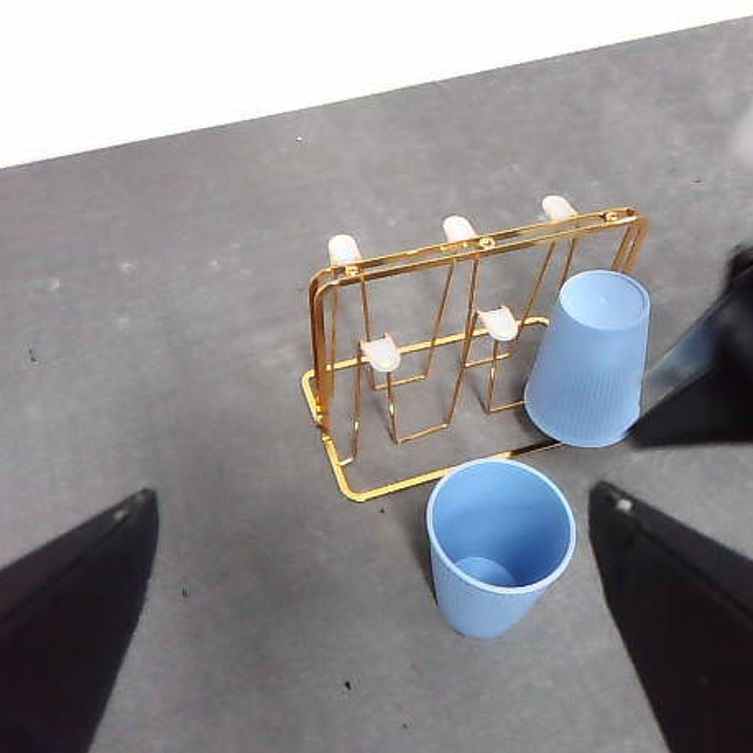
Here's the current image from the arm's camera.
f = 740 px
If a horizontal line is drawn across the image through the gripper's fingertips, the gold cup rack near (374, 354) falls above it.
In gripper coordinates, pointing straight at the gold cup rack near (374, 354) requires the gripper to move down.
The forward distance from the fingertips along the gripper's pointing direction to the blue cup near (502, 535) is 12 in.
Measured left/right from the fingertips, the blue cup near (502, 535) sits 3 in to the right.
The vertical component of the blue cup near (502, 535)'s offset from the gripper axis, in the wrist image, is 8 in down.
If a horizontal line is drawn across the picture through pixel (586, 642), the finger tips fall above it.
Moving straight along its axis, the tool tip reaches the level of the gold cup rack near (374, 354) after 12 in.
